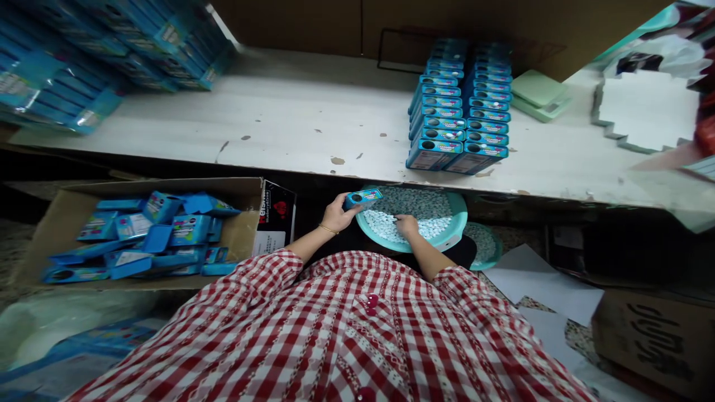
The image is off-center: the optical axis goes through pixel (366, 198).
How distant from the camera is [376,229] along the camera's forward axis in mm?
520

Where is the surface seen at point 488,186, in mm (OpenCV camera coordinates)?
(282, -36, 405)

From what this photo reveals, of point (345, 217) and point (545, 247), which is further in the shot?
point (545, 247)

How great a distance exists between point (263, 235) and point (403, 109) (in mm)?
548

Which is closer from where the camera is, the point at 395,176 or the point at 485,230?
the point at 395,176

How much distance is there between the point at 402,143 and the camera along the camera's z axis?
43.6 centimetres

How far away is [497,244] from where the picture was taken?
0.937 meters

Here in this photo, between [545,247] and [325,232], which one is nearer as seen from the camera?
[325,232]

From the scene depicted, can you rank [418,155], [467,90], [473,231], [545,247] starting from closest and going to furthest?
[418,155] → [467,90] → [473,231] → [545,247]

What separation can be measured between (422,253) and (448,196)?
0.264 m

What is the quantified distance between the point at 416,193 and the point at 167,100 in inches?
29.42

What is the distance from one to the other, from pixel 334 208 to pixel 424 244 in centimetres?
22.9

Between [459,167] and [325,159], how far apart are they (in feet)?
1.000

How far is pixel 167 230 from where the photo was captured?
1.430 feet

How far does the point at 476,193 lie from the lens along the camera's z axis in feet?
1.371

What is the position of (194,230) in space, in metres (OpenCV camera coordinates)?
(-0.449, 0.110, 0.457)

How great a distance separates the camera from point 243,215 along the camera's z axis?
21.95 inches

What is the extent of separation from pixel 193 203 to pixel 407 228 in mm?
587

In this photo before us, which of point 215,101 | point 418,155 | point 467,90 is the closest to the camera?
point 418,155

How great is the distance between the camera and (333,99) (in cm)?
47.2

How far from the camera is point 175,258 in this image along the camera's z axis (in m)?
0.428

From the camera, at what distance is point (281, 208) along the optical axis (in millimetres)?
468

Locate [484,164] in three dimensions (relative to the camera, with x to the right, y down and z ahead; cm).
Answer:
(23.8, -9.4, 35.5)
